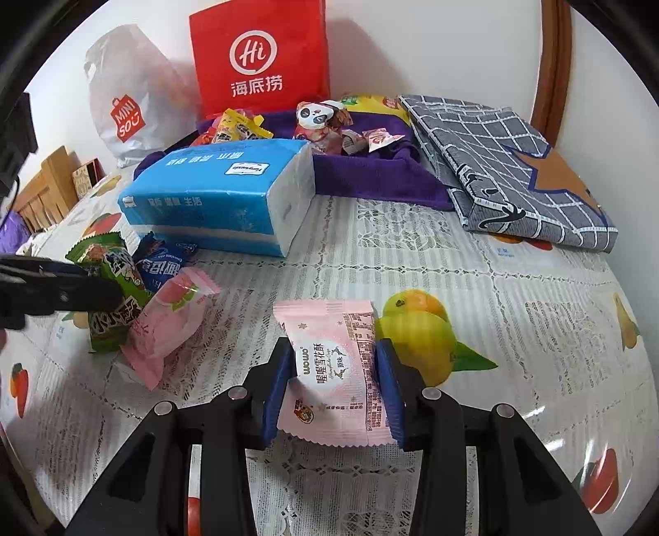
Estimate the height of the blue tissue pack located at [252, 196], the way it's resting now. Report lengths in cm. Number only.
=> 6.2
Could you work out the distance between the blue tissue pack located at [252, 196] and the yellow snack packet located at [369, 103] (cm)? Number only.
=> 34.9
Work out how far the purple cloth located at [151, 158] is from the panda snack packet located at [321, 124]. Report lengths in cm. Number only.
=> 24.4
